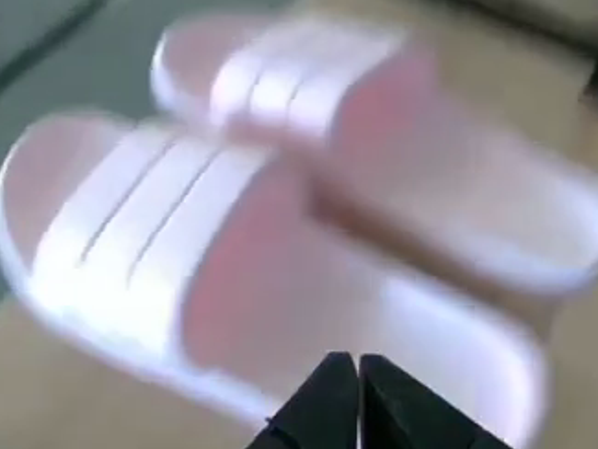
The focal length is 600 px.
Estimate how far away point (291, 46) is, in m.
0.306
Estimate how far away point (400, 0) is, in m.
0.430
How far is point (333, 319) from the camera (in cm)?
24.9
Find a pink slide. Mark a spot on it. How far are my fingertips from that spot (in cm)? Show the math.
Where the fingertips would meet: at (358, 378), depth ~ 11.0 cm
Pink slide: at (170, 260), depth ~ 21.2 cm
Forward = object depth - fingertip depth = 21.2 - 11.0 = 10.2 cm
Right of the fingertips ~ -5.7 cm
Down from the fingertips ~ -2.4 cm
Straight-line distance = sqrt(forward**2 + right**2 + down**2) = sqrt(10.2**2 + (-5.7)**2 + (-2.4)**2) = 11.9 cm
